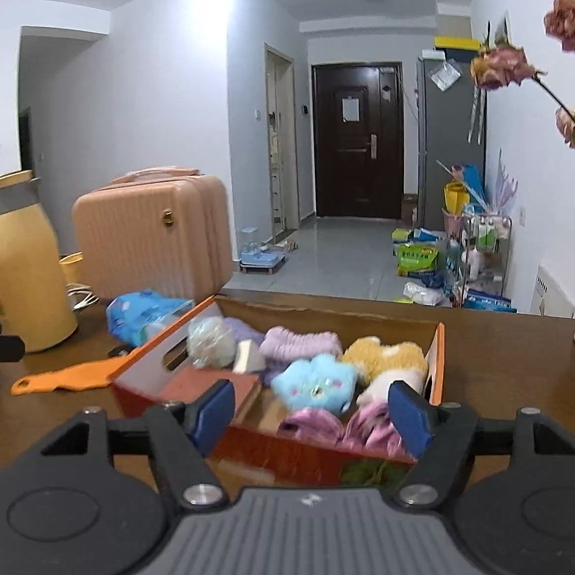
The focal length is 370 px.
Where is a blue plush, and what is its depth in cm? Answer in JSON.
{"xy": [314, 382], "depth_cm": 38.3}
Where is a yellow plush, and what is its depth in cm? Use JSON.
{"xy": [386, 357], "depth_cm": 39.5}
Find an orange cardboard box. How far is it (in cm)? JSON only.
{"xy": [437, 359], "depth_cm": 36.2}
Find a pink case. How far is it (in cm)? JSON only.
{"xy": [154, 236], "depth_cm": 57.1}
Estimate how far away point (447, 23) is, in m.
2.58
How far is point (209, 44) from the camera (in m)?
2.25
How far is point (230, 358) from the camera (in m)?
0.42
